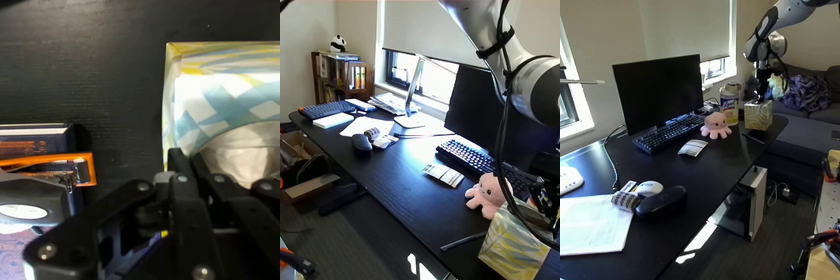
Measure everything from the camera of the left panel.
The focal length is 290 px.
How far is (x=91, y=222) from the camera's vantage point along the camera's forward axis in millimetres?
98

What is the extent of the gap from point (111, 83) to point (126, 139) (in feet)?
0.219

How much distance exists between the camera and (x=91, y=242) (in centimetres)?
9.0

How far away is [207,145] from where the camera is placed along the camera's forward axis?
17.6 centimetres

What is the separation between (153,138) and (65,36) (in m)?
0.145

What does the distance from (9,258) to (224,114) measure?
0.308 metres

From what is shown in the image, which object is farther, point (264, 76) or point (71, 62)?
point (71, 62)

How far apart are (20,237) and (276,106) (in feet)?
0.973

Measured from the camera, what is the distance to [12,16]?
0.958 ft

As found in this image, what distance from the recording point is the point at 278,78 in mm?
143

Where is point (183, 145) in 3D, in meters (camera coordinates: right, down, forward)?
(0.024, 0.003, 0.159)

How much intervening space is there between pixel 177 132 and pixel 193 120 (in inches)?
0.43

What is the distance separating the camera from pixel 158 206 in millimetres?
121

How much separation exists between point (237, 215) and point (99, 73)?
9.61 inches

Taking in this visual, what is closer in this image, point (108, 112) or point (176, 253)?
point (176, 253)

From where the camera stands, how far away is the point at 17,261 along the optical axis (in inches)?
3.09

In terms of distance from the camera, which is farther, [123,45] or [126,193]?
[123,45]

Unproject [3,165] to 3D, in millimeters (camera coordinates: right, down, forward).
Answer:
(-127, 24, 265)

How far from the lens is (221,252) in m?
0.087

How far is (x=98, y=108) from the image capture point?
0.321 metres

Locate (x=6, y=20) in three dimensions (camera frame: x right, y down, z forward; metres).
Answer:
(-0.138, -0.124, 0.293)

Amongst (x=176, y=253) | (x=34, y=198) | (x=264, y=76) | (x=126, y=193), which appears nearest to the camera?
(x=176, y=253)

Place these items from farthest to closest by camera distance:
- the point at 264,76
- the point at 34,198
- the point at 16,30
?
the point at 16,30 > the point at 34,198 > the point at 264,76
